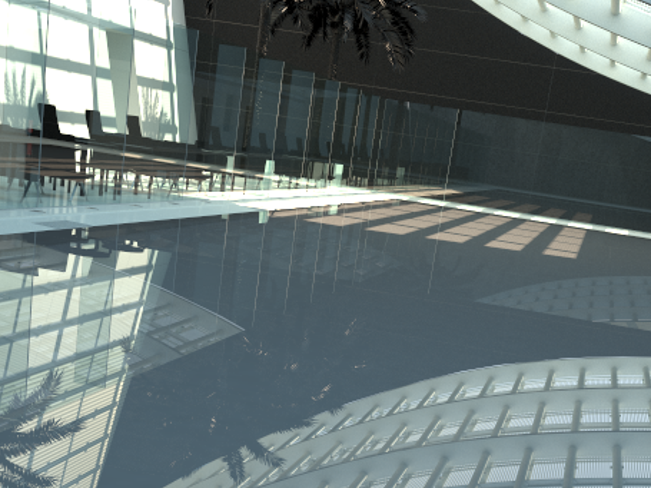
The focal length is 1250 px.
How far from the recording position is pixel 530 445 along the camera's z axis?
21.7ft

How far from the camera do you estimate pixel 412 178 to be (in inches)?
1550

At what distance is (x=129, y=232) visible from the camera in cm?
1535

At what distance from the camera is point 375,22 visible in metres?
40.7

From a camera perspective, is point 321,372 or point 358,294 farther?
point 358,294

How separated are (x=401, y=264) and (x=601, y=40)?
18.2 m

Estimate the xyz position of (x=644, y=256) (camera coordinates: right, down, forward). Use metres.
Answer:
(6.58, 0.27, 26.47)

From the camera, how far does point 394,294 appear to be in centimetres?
1291

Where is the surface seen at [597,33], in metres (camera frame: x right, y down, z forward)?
(6.67, -4.97, 32.90)

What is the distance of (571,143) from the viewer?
126ft

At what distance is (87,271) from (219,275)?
60.3 inches

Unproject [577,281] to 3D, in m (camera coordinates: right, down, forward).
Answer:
(3.51, 0.51, 17.84)

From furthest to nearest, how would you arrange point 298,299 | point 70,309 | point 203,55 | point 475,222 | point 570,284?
point 475,222, point 203,55, point 570,284, point 298,299, point 70,309

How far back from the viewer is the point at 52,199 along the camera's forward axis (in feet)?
54.8

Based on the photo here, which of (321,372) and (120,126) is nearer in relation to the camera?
(321,372)

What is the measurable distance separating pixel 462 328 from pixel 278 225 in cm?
933

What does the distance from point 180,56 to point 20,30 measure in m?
5.68

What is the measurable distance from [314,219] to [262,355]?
14.6 metres

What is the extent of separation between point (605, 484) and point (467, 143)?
110ft

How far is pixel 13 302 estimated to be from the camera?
8924mm

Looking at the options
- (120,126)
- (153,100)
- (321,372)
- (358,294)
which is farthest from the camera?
(153,100)

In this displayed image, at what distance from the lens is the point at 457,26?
40.2 meters

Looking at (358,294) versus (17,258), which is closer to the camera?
(17,258)
